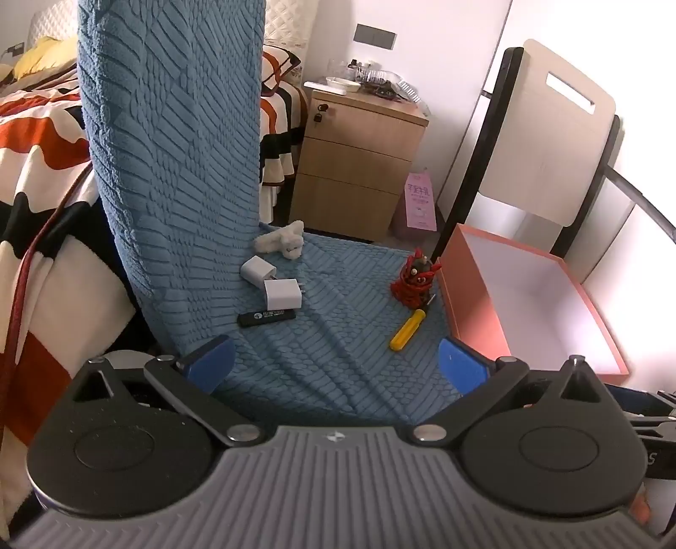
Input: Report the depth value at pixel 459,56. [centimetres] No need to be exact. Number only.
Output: 114
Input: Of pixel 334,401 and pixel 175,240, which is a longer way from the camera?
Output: pixel 334,401
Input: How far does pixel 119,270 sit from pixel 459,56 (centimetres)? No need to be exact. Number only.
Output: 151
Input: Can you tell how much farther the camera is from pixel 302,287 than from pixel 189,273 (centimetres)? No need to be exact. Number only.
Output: 19
